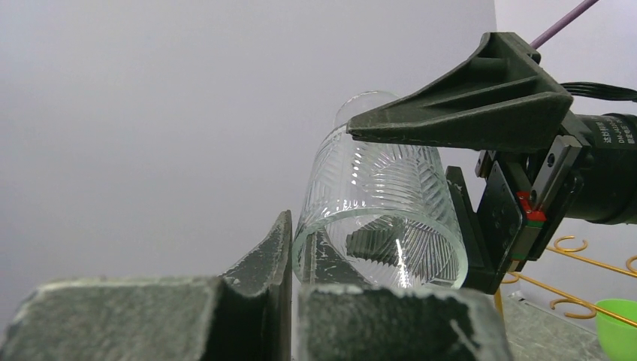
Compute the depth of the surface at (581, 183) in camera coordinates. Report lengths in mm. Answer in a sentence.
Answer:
The surface at (581, 183) lies at roughly 135 mm from the camera.
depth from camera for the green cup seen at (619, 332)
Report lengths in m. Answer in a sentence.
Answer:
The green cup seen at (619, 332) is at a depth of 0.495 m.
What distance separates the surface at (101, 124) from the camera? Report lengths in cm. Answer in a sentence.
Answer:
The range from the camera to the surface at (101, 124) is 53.2 cm.
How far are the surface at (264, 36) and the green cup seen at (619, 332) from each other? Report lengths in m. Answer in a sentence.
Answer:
Measured in 3D, the distance from the surface at (264, 36) to the green cup seen at (619, 332) is 0.764 m.
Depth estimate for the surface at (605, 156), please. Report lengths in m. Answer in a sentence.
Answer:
From the lens, the surface at (605, 156) is about 0.153 m away.
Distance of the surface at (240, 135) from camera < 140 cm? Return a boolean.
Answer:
True
